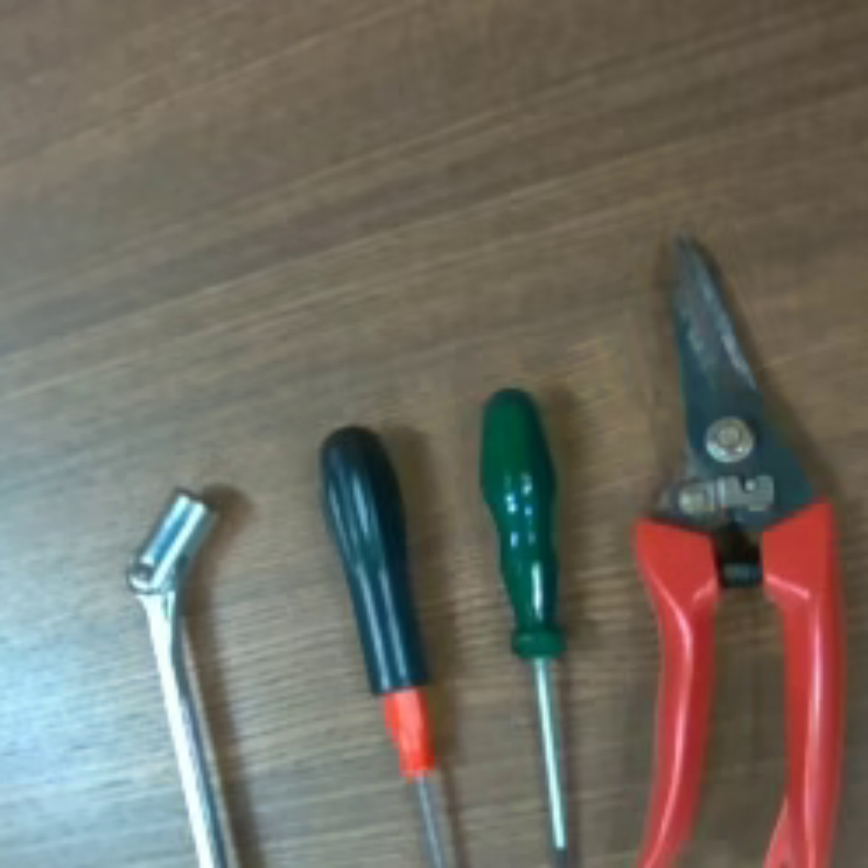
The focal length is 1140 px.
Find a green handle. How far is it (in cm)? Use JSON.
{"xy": [519, 463], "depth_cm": 30.9}
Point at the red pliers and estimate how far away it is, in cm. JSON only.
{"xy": [736, 502], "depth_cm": 29.7}
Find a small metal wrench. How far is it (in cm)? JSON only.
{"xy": [176, 537], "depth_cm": 34.2}
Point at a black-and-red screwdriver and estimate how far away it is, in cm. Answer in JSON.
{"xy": [365, 512], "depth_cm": 31.9}
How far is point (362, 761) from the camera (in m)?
0.332
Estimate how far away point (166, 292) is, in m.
0.366
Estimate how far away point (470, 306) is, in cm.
33.6
